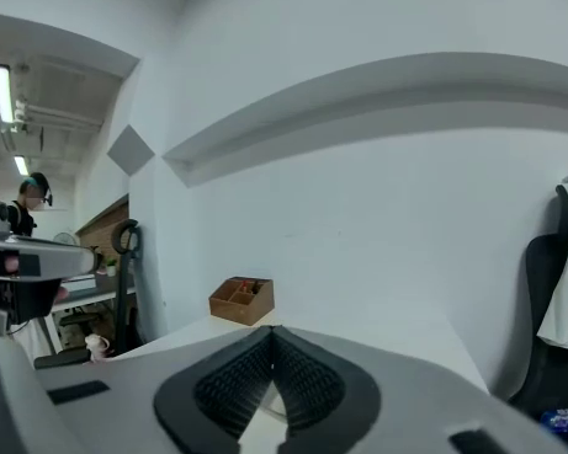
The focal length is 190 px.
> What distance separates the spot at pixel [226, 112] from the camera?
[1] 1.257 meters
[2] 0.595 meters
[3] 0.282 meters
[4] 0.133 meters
2
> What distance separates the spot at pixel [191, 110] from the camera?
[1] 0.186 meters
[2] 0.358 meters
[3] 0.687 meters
3
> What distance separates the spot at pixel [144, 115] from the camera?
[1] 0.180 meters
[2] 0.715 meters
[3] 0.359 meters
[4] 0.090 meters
2
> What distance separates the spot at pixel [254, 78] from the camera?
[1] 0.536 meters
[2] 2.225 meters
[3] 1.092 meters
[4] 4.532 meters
1
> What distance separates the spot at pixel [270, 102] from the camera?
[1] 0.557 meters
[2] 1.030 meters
1
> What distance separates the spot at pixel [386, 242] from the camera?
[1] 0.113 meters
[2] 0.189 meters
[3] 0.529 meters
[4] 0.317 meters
3
